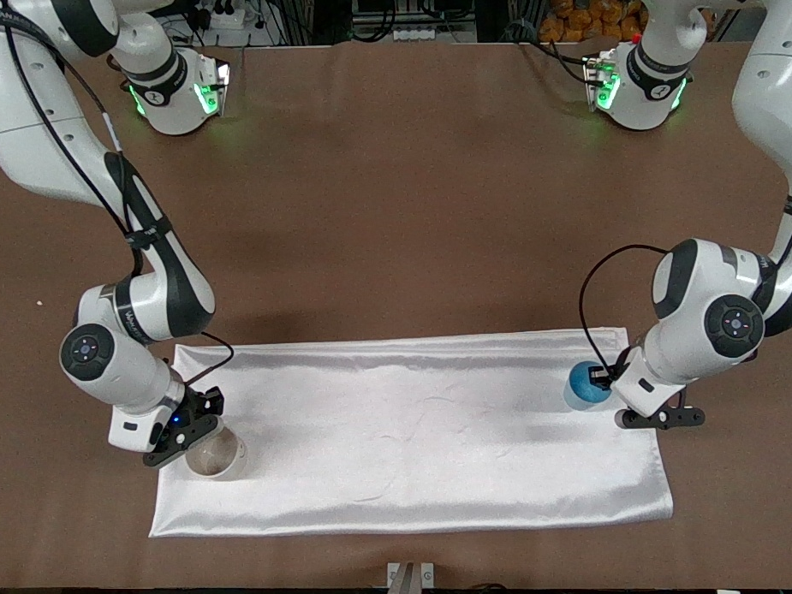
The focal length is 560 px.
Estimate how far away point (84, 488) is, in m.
1.017
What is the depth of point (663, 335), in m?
0.691
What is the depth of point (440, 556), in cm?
95.6
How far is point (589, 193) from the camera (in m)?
1.201
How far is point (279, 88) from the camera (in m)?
1.310
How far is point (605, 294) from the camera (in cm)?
112.3
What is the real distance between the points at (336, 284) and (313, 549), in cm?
49.7
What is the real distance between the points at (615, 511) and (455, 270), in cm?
52.9
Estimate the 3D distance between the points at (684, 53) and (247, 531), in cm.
118.4
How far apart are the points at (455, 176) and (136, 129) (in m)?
0.735
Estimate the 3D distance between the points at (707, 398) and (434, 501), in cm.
54.5
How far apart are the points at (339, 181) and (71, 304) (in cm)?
60.5
